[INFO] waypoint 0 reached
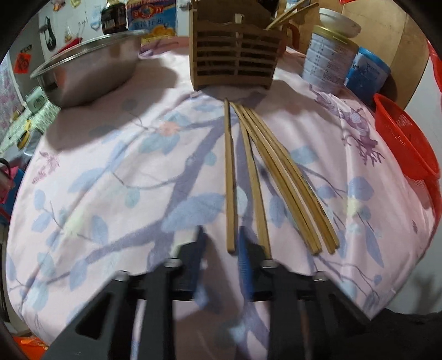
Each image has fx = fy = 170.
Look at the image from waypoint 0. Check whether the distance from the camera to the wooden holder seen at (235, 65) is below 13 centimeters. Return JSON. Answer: {"estimate": false}
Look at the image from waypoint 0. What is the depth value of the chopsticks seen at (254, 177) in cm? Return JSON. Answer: {"estimate_cm": 16.0}
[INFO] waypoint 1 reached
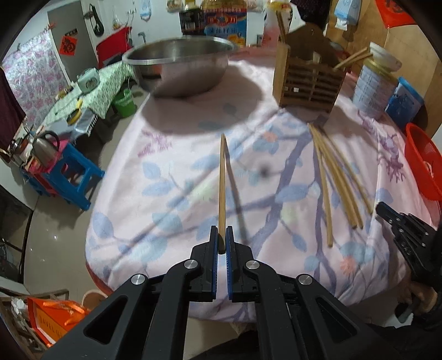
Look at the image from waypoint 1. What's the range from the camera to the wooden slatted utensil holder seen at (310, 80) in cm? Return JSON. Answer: {"estimate_cm": 25.7}
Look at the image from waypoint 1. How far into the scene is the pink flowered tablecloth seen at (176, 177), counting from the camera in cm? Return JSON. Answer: {"estimate_cm": 23.9}
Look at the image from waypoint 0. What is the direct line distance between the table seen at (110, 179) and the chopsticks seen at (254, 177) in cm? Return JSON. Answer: {"estimate_cm": 14.4}
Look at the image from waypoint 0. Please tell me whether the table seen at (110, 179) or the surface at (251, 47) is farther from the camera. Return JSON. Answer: {"estimate": "surface at (251, 47)"}
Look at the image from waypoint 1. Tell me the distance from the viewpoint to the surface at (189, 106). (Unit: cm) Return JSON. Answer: {"estimate_cm": 32.3}
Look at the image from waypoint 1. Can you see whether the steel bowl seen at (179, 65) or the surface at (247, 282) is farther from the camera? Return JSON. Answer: {"estimate": "steel bowl seen at (179, 65)"}
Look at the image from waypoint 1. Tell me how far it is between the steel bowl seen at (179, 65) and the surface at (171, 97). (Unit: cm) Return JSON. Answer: {"estimate_cm": 9.8}
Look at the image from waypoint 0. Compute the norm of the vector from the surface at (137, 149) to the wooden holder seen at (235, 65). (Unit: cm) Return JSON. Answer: {"estimate_cm": 19.7}
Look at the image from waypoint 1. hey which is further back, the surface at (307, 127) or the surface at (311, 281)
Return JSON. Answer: {"estimate": "surface at (307, 127)"}
